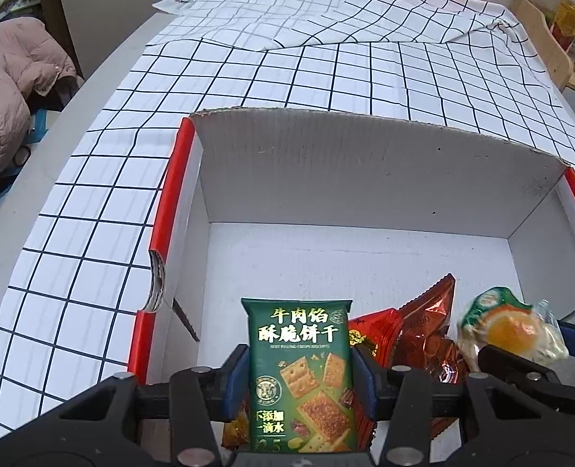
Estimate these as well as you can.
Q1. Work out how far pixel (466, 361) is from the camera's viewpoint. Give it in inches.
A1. About 7.0 in

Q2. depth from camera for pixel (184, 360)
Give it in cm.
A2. About 18.8 cm

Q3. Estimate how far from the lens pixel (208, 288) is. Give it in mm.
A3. About 253 mm

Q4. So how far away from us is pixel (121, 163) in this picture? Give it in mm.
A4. About 316 mm

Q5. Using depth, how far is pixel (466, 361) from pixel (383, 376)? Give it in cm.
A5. About 11.0 cm

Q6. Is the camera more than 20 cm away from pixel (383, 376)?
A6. No

